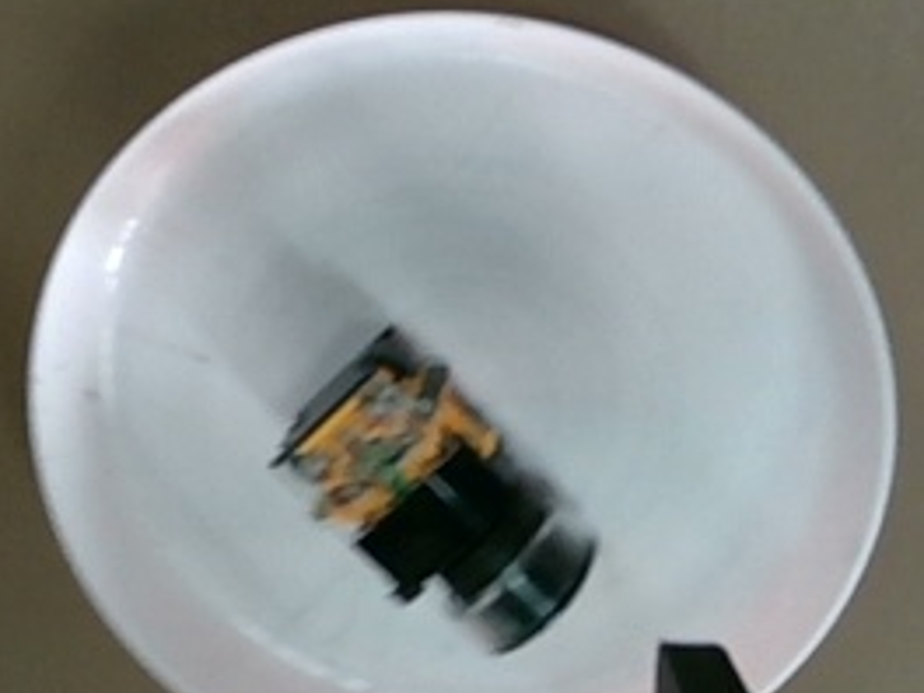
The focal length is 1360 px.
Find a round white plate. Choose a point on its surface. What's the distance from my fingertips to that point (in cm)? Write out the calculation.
Where the fingertips would meet: pixel (269, 673), depth ≈ 16.4 cm
Round white plate: pixel (516, 190), depth ≈ 28.5 cm
Forward = object depth - fingertip depth = 28.5 - 16.4 = 12.1 cm
Right of the fingertips ≈ 4.4 cm
Down from the fingertips ≈ -5.8 cm
Total distance = √(forward² + right² + down²) = √(12.1² + 4.4² + (-5.8)²) = 14.1 cm
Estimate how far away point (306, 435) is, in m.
0.28
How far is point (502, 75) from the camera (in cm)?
27.5
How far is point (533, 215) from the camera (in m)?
0.29
